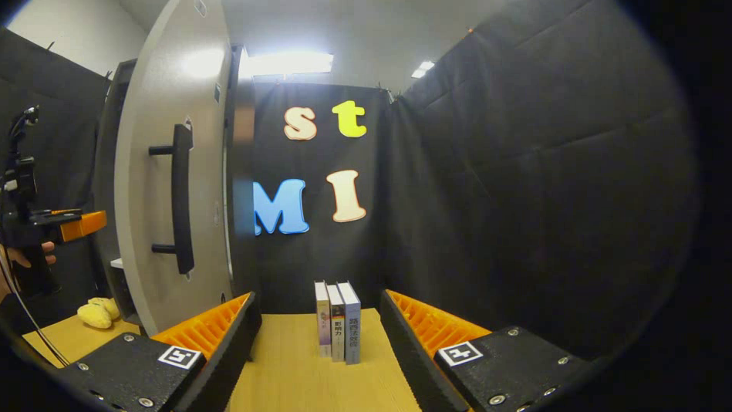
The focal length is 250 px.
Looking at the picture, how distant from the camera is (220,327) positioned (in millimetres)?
91

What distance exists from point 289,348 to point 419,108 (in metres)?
1.222

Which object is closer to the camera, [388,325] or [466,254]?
[388,325]

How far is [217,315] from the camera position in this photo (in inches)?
3.86

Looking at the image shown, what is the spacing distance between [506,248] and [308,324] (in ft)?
2.341

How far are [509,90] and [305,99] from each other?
3.424ft

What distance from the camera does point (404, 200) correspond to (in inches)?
44.83

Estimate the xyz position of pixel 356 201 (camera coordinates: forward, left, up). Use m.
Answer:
(1.171, 0.043, 0.022)

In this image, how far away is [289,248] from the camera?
1.058 metres

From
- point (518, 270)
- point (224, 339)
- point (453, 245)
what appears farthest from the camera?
point (453, 245)

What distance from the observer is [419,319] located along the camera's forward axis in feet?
0.384

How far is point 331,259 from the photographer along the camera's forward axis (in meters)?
1.093

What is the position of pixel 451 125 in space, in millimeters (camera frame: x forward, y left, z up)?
(896, -353, 348)

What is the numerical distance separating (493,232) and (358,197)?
2.151ft

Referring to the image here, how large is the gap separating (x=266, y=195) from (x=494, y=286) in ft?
3.346

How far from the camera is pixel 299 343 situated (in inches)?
25.34

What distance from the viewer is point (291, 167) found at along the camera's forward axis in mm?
1121

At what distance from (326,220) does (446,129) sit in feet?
2.262

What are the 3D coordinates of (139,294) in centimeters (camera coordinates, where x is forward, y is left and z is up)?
(11.7, 16.5, -8.5)

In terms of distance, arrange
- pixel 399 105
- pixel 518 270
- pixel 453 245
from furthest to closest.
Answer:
pixel 399 105
pixel 453 245
pixel 518 270

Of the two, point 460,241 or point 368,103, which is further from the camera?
point 368,103

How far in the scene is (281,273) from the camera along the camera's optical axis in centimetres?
103.3
